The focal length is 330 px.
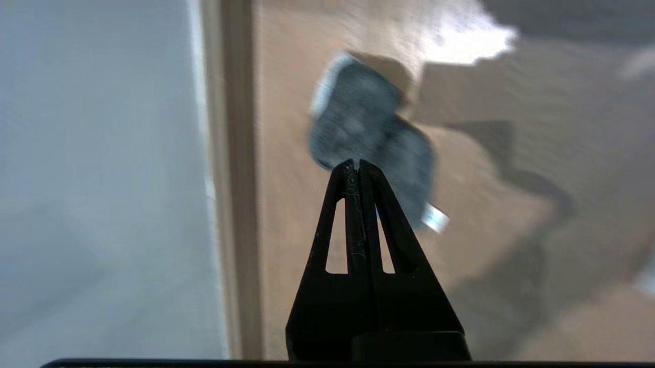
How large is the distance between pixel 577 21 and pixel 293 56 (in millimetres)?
237

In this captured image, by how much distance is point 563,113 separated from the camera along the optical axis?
267mm

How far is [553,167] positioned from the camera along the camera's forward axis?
0.286 m

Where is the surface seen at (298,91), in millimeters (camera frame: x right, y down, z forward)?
(-31, -104, 354)

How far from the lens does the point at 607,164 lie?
0.269 metres

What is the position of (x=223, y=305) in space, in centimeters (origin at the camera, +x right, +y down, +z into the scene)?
(-14.5, 16.2, 46.7)

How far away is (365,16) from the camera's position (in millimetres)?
297

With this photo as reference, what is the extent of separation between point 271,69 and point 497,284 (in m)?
0.332

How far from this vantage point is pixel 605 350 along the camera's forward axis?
338 millimetres

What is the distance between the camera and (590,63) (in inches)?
9.70

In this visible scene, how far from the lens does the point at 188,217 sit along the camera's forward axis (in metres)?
0.353

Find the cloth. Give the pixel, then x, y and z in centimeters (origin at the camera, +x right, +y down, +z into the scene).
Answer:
[368, 133], at (3.2, -4.5, 26.4)

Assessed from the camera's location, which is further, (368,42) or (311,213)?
(311,213)

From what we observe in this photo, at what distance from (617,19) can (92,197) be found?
397mm

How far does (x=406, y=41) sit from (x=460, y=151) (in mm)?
111

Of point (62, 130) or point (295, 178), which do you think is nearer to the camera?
point (62, 130)

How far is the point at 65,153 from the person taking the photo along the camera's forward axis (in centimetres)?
22.2

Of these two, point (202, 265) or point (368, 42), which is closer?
point (368, 42)
